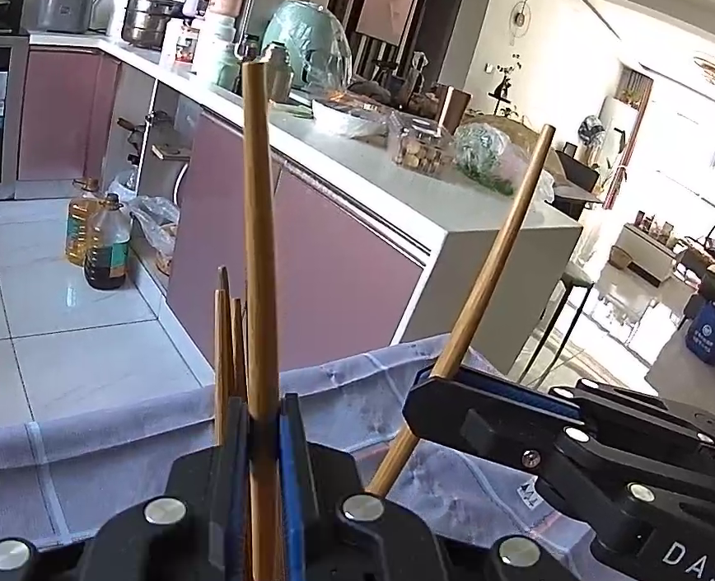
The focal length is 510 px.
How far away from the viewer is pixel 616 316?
4.051 m

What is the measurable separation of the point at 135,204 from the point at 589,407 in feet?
5.698

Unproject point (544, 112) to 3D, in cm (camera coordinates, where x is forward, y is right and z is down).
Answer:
(523.4, 219.0, -195.6)

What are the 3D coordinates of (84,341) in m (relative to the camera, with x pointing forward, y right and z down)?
(1.425, -0.850, 0.166)

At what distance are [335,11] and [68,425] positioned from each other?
3638mm

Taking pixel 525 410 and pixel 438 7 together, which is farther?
pixel 438 7

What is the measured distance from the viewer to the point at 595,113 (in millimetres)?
5899

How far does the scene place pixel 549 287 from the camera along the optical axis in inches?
47.18

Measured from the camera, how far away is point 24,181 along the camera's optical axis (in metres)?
1.953

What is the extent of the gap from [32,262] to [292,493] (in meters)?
1.981

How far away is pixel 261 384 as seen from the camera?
0.112 m

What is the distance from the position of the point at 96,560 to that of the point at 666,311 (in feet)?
16.621

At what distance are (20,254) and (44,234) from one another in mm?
205

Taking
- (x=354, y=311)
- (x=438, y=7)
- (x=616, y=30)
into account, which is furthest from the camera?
(x=616, y=30)

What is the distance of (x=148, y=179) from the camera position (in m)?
1.661

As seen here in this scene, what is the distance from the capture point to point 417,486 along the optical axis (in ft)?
1.323

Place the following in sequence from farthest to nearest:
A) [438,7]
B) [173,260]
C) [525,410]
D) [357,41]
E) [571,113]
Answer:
[571,113], [438,7], [357,41], [173,260], [525,410]

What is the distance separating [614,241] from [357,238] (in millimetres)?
4600

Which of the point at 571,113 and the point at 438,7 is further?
the point at 571,113

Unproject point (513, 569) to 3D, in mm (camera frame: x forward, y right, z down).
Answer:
(68, 26, 42)

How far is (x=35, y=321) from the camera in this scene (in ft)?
4.590

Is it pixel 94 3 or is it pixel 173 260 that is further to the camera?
pixel 94 3

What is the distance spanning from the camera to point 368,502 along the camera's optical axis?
3.26 inches
